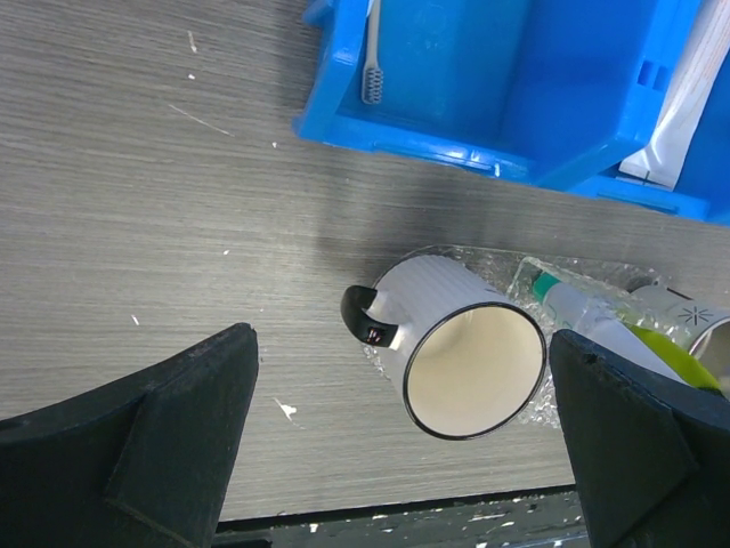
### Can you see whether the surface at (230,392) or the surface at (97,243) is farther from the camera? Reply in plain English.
Of the surface at (230,392) and the surface at (97,243), the one with the larger depth is the surface at (97,243).

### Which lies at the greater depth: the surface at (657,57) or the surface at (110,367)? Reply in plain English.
Between the surface at (657,57) and the surface at (110,367), the one lying at greater depth is the surface at (110,367).

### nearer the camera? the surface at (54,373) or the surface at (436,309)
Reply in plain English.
Between the surface at (54,373) and the surface at (436,309), the one more in the foreground is the surface at (436,309).

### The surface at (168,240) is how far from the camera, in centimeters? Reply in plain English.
Seen from the camera, the surface at (168,240) lies at a depth of 31 cm.

